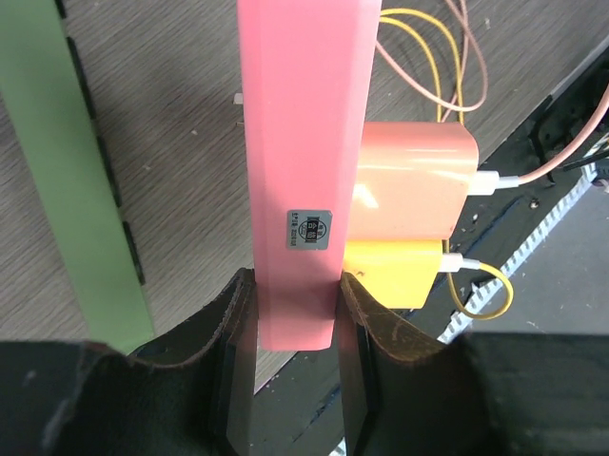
<question>If this photo were turned upside down, which would then appear lower in it: the pink socket block located at <307, 51> or the yellow plug?</question>
<answer>the pink socket block</answer>
<question>If the robot clears objects from right to left in the image, which does it pick first, the pink socket block located at <307, 51> or the long green plastic power strip?</question>
<answer>the pink socket block</answer>
<question>Suppose you stand behind the camera facing the same way. Which shoulder, right or left, is the long green plastic power strip closer to?</question>
<answer>left</answer>
